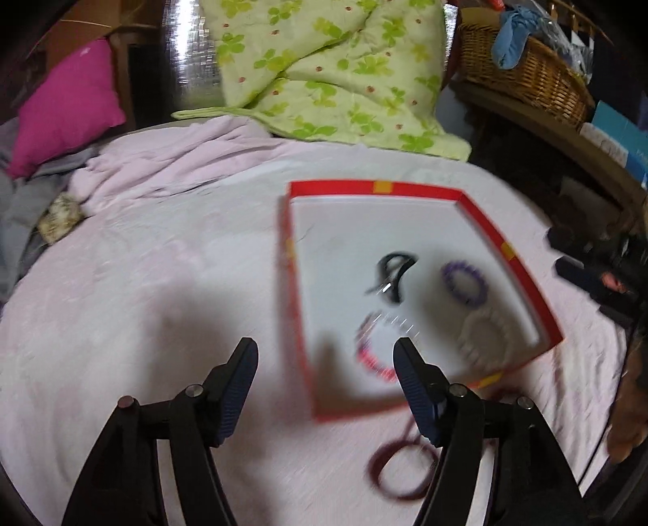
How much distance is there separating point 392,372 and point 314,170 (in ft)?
1.134

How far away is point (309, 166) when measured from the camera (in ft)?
1.336

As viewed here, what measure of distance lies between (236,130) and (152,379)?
0.436m

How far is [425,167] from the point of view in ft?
1.516

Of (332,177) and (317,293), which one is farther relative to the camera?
(332,177)

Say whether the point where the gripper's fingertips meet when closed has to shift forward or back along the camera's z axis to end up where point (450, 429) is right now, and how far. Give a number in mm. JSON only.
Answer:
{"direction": "back", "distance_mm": 68}

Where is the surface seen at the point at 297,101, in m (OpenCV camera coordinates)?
(-0.073, -0.496, 0.570)

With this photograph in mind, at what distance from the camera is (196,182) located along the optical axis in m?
0.369

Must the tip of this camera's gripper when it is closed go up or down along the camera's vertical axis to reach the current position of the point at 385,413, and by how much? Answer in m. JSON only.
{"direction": "down", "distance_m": 0.060}

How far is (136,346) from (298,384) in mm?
144

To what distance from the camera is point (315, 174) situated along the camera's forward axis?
1.257 feet

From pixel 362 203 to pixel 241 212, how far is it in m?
0.156

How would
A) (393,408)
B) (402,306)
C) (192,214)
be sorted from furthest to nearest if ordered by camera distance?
(192,214) > (402,306) > (393,408)

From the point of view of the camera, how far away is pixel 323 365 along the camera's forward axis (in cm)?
17.1

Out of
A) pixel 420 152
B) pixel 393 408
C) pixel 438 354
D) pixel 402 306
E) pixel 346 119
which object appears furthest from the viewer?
pixel 346 119

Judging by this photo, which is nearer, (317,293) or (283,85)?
(317,293)

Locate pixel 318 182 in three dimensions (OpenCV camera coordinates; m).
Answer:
(-0.007, -0.119, 0.294)

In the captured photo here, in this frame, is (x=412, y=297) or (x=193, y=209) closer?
(x=412, y=297)

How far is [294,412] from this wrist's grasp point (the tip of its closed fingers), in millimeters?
64

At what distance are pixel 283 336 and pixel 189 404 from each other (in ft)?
0.407

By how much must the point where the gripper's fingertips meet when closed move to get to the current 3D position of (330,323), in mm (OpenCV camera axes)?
(6, 1, 63)

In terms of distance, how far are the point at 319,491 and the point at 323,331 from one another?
0.120m

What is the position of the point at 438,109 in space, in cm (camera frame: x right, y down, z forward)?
(45.7, -66.8, 74.3)

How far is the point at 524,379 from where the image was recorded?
0.537 feet

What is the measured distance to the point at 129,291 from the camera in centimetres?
19.8

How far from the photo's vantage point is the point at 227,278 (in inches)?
8.82

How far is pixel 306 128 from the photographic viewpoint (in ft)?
1.725
